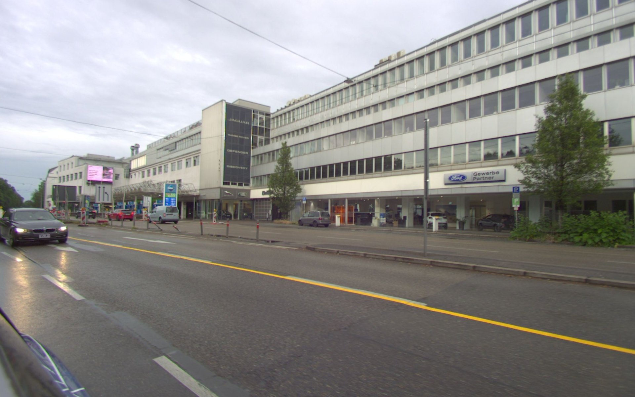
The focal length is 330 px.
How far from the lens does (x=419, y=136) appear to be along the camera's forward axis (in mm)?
30383

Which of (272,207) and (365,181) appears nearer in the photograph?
(365,181)

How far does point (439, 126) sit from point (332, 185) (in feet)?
47.9

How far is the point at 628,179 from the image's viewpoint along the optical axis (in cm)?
1920

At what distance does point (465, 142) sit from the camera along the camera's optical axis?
26938 millimetres

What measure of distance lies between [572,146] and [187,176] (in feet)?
196

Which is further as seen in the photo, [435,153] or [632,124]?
[435,153]

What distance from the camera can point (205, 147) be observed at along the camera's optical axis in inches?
2268

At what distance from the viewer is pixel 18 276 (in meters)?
7.24

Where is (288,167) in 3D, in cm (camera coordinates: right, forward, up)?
(-306, 4245, 372)

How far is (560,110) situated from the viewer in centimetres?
1887

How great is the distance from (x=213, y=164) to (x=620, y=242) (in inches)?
1981

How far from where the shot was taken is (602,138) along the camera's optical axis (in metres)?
18.3

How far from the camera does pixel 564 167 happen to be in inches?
752

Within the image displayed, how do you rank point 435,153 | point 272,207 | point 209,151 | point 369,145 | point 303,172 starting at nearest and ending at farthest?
point 435,153
point 369,145
point 303,172
point 272,207
point 209,151

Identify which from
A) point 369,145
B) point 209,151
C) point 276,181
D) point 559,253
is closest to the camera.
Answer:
point 559,253

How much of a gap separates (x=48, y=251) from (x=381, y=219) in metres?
32.1

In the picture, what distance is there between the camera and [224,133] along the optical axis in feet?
176

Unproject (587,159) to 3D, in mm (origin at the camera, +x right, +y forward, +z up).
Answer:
(14847, 17806, 1960)

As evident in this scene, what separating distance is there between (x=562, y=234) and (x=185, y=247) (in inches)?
794

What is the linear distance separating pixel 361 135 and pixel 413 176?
30.4ft

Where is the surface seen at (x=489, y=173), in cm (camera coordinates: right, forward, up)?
(1345, 2503, 179)

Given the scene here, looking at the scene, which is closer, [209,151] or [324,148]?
[324,148]
